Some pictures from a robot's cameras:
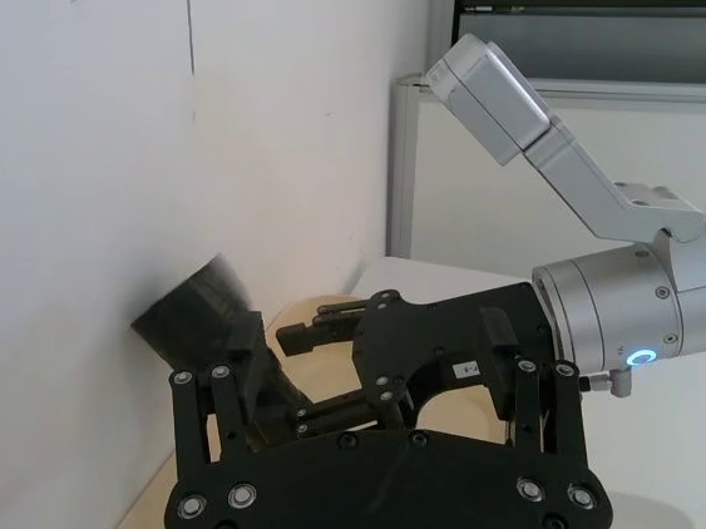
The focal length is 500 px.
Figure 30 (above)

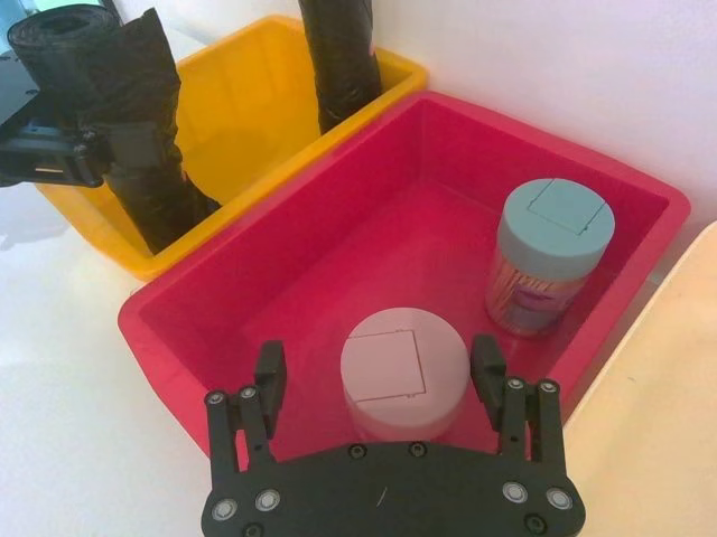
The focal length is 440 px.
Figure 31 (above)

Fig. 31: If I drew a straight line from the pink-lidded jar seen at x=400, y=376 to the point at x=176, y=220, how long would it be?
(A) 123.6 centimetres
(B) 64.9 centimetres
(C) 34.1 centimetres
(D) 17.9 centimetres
D
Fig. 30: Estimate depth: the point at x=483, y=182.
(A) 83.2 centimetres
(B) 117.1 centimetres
A
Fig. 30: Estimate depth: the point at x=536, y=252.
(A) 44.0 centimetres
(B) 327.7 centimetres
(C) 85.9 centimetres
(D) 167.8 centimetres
C
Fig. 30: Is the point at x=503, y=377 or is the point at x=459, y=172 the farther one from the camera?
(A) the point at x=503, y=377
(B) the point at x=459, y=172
B
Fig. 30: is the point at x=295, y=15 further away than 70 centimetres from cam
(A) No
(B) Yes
A
